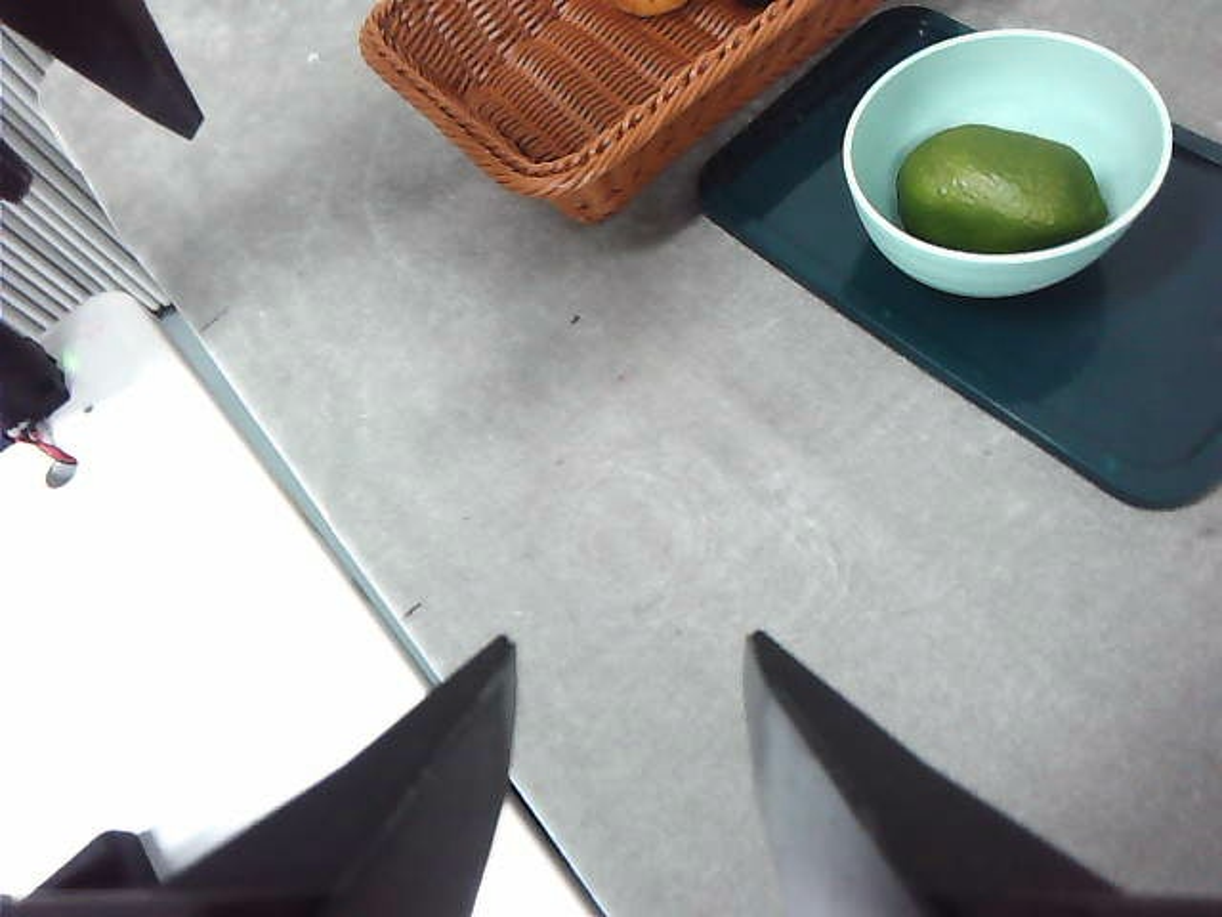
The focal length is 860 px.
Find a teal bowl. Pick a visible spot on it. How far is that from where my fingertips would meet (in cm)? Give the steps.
Where the fingertips would meet: pixel (633, 662), depth ≈ 12.3 cm
Teal bowl: pixel (1032, 81), depth ≈ 36.8 cm
Forward = object depth − fingertip depth = 36.8 − 12.3 = 24.5 cm
Right of the fingertips ≈ 17.2 cm
Down from the fingertips ≈ -18.9 cm
Distance = √(forward² + right² + down²) = √(24.5² + 17.2² + (-18.9)²) = 35.4 cm
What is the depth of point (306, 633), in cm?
38.3
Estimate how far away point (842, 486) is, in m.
0.356
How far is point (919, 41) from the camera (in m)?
0.447
